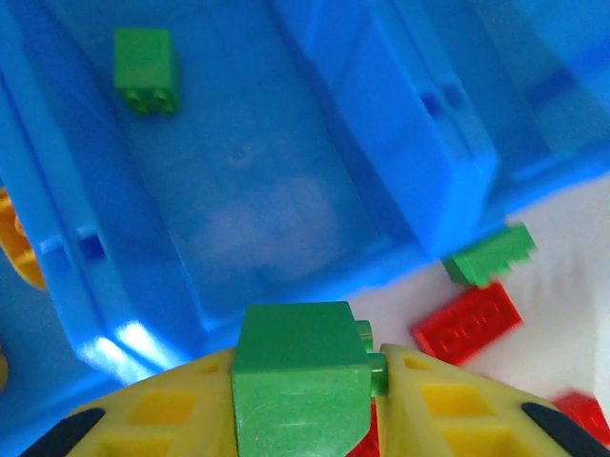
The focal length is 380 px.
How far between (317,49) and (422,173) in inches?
4.36

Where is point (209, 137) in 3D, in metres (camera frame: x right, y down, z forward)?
(-0.064, -0.060, 0.250)

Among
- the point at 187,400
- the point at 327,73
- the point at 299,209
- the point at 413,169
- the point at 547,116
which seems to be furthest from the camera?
the point at 547,116

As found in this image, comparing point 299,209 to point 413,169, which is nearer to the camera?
point 413,169

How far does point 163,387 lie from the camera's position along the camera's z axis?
7.1cm

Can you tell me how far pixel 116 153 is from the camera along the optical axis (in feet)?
0.665

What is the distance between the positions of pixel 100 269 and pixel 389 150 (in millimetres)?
141

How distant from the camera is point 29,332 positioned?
22.0 centimetres

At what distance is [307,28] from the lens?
0.230 metres

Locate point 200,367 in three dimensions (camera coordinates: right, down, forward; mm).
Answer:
(-22, 30, 80)

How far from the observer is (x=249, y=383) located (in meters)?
0.073

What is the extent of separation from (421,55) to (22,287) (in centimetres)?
25.3

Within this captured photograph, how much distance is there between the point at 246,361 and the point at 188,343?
0.368 feet

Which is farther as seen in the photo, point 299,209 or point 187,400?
point 299,209

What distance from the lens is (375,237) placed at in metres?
0.252

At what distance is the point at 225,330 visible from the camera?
0.190 meters

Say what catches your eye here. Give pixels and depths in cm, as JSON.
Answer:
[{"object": "green brick", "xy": [299, 367], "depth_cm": 7.5}]

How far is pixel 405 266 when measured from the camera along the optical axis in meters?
0.199
